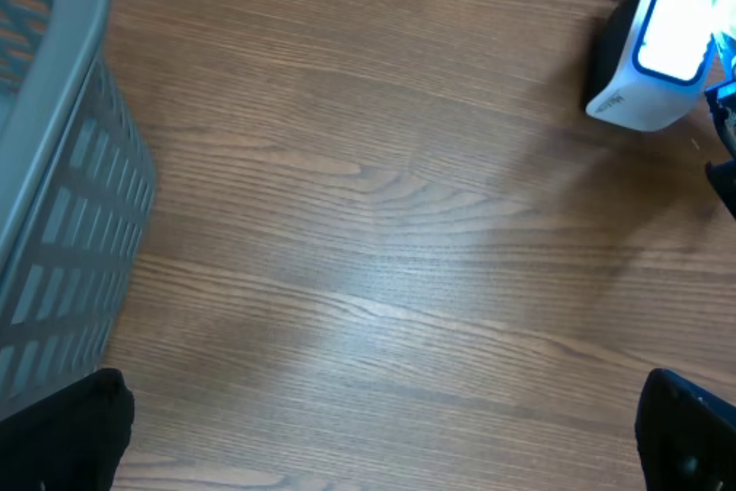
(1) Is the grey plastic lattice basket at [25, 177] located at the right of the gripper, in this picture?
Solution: nope
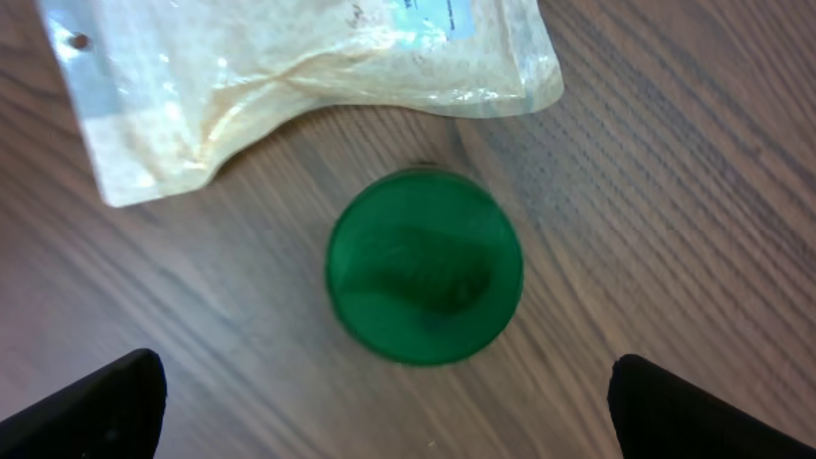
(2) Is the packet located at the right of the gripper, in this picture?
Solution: nope
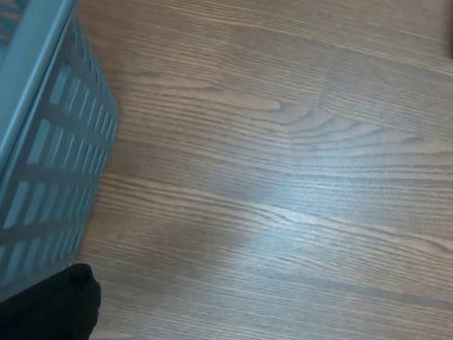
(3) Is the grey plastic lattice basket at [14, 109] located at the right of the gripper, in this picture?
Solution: nope
